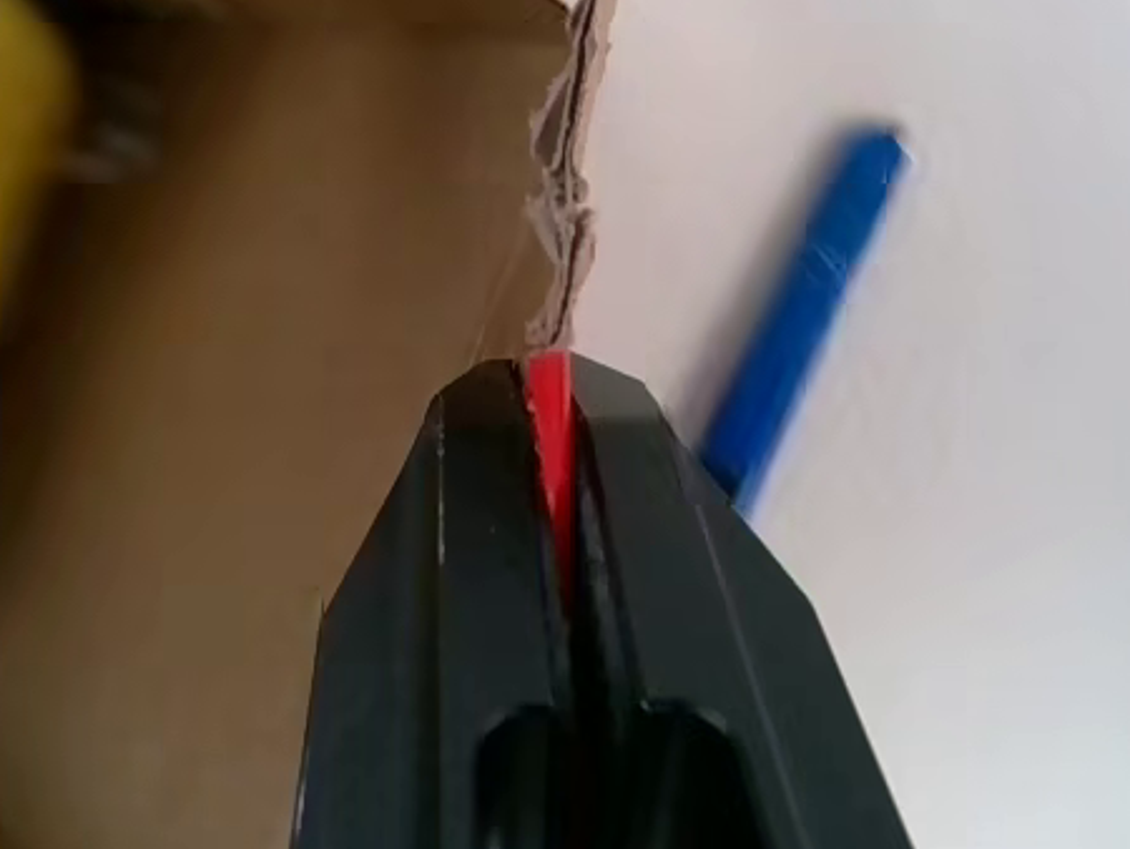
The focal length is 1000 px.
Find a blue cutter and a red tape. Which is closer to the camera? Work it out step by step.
Blue cutter: at (802, 317), depth ≈ 21.7 cm
Red tape: at (548, 430), depth ≈ 7.4 cm
Depths: 7.4 < 21.7
Closer to the camera: red tape
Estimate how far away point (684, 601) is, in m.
0.061
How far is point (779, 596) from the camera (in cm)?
6.4
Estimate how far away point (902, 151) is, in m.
0.227
